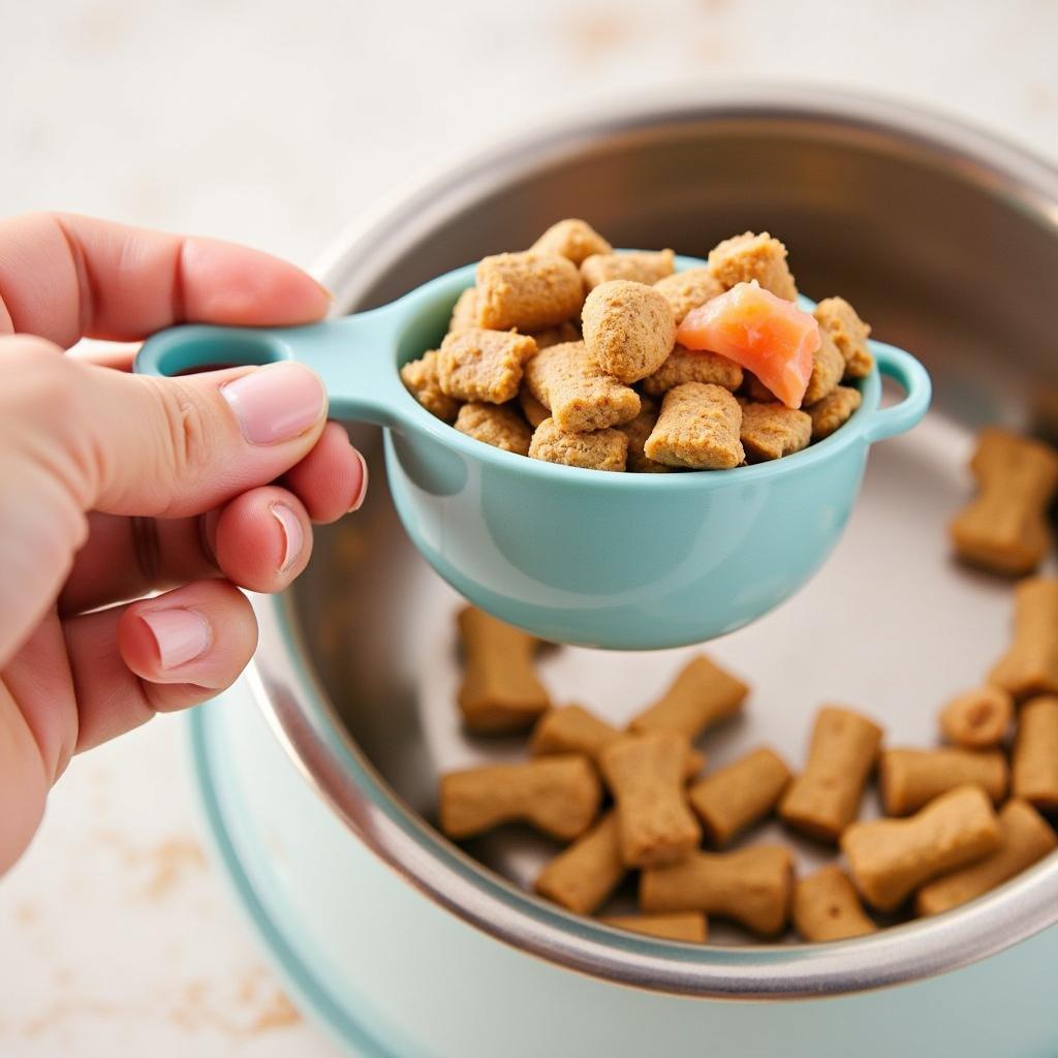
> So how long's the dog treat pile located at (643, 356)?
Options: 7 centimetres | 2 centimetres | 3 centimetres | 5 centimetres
7 centimetres
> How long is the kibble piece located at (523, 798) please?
3 centimetres
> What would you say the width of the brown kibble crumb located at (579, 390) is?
1 centimetre
